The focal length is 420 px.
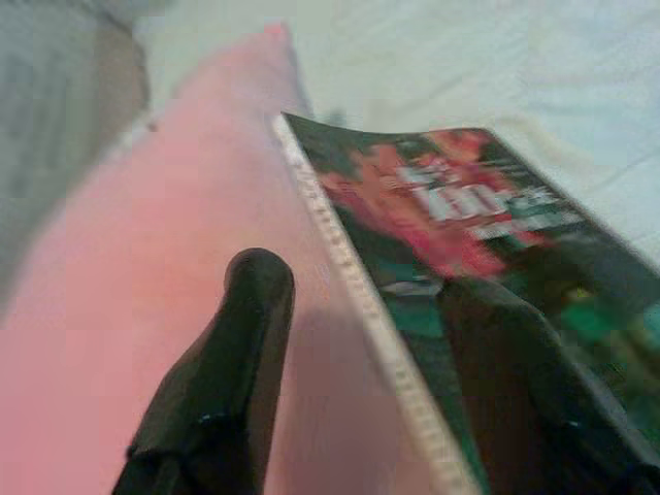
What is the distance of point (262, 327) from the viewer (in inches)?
2.84

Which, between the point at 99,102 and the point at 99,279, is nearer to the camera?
the point at 99,279

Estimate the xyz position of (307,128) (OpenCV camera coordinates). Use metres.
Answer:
(-0.013, -0.059, 0.207)

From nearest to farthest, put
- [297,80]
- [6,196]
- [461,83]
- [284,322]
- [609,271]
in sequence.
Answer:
[284,322] → [609,271] → [297,80] → [461,83] → [6,196]

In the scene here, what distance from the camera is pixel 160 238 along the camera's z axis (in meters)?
0.160

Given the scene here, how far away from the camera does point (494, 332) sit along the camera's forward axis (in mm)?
79

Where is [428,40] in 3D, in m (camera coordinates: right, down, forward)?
(0.081, -0.176, 0.356)

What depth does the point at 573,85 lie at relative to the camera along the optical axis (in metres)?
0.254

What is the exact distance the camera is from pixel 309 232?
157mm

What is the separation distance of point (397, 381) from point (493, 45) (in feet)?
0.952

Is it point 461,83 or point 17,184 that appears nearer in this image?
point 461,83

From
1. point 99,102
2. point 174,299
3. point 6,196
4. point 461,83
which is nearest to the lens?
point 174,299

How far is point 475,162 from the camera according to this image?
241mm

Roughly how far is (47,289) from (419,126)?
253 millimetres

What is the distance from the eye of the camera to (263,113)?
200mm

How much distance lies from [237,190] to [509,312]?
0.385 ft

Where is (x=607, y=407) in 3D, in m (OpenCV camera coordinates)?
(0.041, 0.024, 0.062)

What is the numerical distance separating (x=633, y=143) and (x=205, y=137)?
216mm

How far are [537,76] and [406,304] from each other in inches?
8.60

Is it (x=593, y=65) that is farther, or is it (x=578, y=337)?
(x=593, y=65)

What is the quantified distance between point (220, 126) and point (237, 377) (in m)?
0.156

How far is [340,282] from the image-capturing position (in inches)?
5.54

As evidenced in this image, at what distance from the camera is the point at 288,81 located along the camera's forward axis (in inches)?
9.07
